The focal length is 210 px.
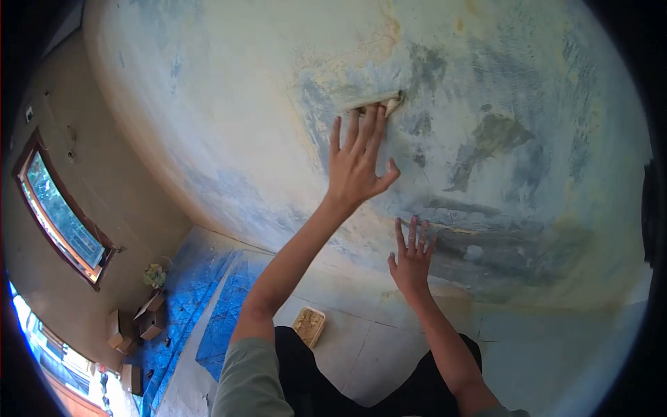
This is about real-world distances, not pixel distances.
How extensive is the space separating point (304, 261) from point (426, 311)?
0.836ft

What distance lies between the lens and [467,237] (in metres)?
0.40

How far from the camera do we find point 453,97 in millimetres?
221

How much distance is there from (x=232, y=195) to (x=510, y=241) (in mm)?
939

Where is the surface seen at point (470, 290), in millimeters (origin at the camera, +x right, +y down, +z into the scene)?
(445, 244, 541)

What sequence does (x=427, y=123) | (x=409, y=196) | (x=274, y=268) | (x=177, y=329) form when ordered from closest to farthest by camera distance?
(x=427, y=123), (x=274, y=268), (x=409, y=196), (x=177, y=329)

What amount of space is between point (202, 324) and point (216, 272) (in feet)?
1.21

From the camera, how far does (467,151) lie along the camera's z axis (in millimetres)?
270

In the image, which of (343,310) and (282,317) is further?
(282,317)

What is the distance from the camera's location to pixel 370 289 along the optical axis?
80.7 centimetres

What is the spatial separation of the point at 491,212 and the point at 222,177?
83.2 centimetres

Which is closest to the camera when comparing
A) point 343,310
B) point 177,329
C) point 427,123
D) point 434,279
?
point 427,123

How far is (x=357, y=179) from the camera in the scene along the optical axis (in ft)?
1.07

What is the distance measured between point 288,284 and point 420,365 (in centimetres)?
38.0

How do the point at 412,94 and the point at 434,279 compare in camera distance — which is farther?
the point at 434,279

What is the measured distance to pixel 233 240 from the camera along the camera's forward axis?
4.443ft

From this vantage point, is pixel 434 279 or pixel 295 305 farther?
pixel 295 305

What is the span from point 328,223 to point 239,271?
100.0cm

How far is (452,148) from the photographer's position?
0.920 ft

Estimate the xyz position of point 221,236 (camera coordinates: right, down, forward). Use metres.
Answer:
(-0.829, 0.179, 1.464)

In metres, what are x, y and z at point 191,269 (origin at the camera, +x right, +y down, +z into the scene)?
(-1.066, 0.425, 1.341)

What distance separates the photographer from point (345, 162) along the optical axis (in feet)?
1.05

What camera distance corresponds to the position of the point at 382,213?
479 mm
